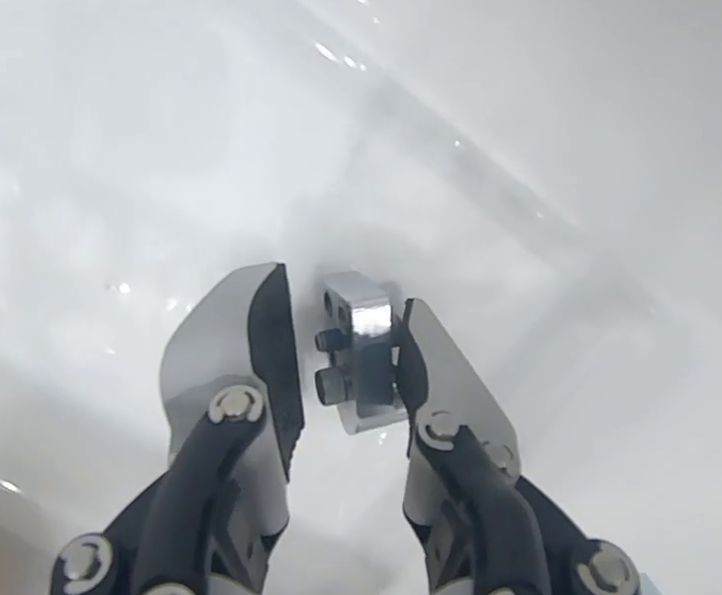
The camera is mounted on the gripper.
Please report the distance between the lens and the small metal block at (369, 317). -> approx. 11.5 cm
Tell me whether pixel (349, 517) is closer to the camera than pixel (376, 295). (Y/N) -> N
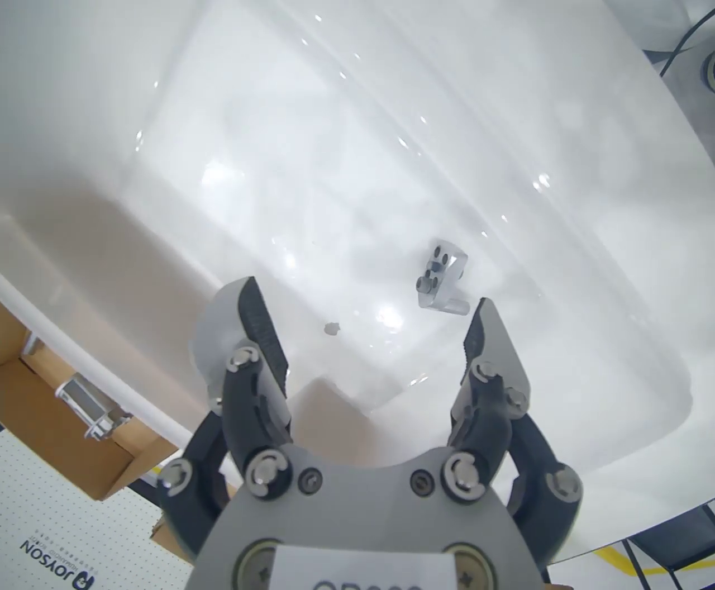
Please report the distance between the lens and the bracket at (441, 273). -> approx. 15.7 cm
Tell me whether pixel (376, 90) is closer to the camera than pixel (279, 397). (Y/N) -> N
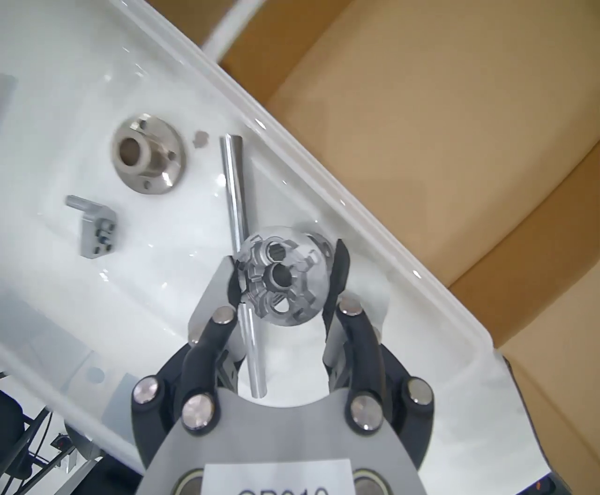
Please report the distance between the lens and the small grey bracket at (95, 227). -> approx. 17.0 cm
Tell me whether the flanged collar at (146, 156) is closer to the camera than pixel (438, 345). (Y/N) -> Y
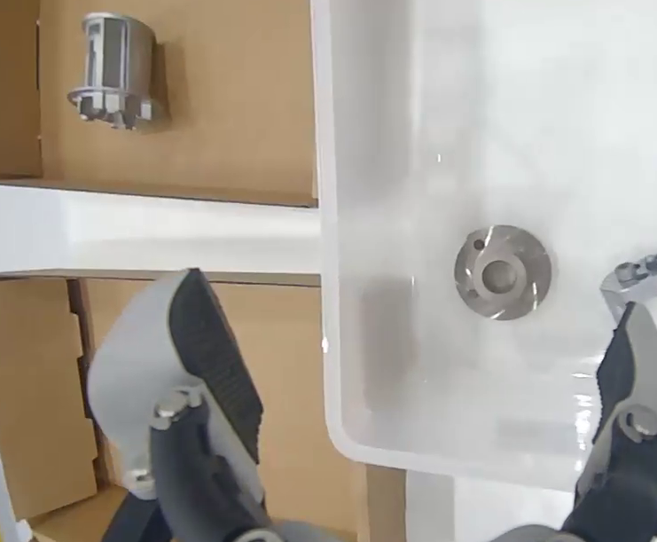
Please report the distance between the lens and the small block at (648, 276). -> approx. 19.1 cm
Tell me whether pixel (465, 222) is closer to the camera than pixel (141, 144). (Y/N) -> Y
